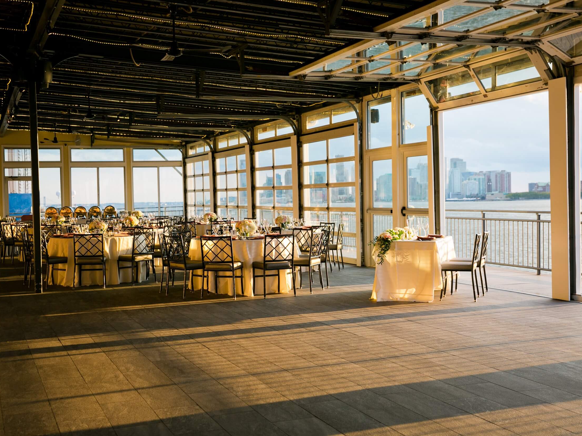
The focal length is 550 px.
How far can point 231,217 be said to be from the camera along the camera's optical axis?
57.4 ft

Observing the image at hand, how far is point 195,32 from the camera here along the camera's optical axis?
24.6ft

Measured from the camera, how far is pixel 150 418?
12.1ft

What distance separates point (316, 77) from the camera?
29.6ft

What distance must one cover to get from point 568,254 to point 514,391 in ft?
13.6

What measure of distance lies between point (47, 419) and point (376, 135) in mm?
9102

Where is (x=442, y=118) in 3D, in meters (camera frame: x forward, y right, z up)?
(9.83, 2.72, 1.79)

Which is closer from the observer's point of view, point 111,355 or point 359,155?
point 111,355

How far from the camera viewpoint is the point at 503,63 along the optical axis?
817cm

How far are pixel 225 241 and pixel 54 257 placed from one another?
3.44 meters

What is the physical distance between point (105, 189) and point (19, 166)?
3314 mm

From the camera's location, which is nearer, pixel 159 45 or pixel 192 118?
pixel 159 45

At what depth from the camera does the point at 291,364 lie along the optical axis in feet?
16.0

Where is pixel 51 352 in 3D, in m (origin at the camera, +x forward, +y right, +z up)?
(5.44, -2.40, -1.34)

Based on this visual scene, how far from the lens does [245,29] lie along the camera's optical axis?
7109 mm

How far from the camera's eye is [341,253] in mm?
11595

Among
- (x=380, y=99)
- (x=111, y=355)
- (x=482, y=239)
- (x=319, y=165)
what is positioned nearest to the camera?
(x=111, y=355)

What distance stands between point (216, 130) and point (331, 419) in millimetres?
15766

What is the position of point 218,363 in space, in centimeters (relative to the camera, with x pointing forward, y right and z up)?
(496, -66, -133)

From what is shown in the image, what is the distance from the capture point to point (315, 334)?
5975mm

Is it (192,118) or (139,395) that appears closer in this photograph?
(139,395)

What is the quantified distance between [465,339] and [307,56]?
5.30 meters

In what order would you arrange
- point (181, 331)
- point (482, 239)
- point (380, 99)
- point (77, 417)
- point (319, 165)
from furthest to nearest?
point (319, 165) → point (380, 99) → point (482, 239) → point (181, 331) → point (77, 417)
